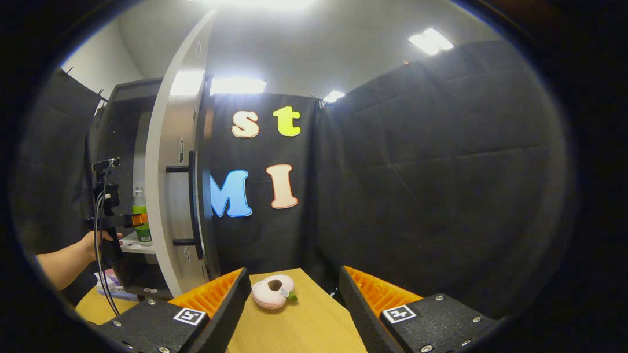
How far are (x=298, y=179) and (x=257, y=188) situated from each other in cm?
7.6

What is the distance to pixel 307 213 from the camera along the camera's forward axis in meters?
0.34

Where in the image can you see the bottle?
[144,233]

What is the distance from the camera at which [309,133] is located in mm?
372

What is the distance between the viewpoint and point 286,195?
0.33 metres

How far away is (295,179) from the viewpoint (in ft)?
1.10

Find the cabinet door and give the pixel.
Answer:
[177,161]

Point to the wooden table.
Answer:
[293,339]

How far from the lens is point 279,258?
1.001 ft

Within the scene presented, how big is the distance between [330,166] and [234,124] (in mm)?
194

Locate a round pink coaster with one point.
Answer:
(271, 291)

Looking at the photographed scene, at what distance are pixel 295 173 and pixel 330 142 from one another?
9.1 centimetres

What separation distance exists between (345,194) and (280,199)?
10.9cm

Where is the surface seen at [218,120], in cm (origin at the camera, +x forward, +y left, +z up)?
(30.4, 16.7, 12.3)

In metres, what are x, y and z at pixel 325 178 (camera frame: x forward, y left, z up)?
(0.334, -0.021, -0.003)

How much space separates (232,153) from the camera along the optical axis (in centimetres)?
30.3

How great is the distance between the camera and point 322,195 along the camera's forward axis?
33.1 centimetres

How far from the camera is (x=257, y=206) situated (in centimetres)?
30.3
